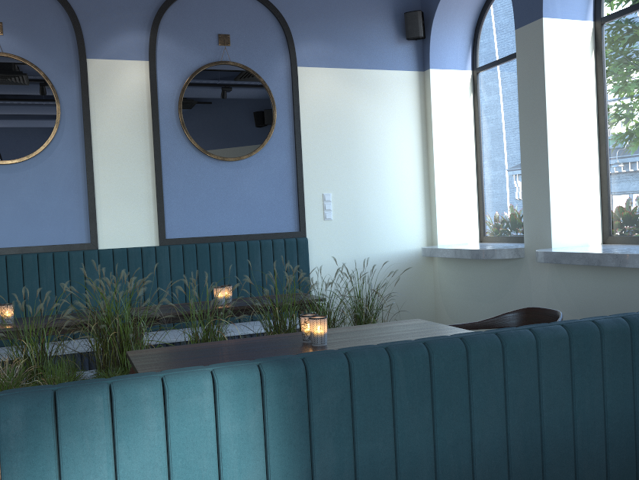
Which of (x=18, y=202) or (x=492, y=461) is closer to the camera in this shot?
(x=492, y=461)

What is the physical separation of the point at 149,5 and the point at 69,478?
4943mm

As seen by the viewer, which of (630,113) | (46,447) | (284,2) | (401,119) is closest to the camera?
(46,447)

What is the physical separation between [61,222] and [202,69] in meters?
1.72

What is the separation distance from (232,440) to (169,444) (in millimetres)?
139

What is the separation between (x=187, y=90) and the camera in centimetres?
571

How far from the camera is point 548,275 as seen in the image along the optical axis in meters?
5.01

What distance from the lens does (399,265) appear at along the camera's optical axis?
6.44 metres

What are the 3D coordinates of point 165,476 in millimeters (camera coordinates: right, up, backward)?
(-334, -511, -1461)

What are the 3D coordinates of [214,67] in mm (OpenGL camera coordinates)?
(-896, 1473, -5788)

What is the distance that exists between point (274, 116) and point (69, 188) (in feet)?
6.01

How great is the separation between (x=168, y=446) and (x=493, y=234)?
5394 millimetres

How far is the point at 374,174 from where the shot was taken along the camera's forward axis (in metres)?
6.34

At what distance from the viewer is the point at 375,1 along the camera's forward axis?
634 cm

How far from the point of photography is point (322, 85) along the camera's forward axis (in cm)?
616

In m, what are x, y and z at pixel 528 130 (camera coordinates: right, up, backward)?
(1.59, 0.83, -5.13)

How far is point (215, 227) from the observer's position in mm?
5810

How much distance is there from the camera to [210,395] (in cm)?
150

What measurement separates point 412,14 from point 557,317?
13.0 ft

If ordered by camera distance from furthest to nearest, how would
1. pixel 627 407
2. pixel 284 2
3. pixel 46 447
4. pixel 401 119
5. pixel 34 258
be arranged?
pixel 401 119, pixel 284 2, pixel 34 258, pixel 627 407, pixel 46 447

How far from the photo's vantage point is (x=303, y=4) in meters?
6.09

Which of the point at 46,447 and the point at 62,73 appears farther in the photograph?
the point at 62,73
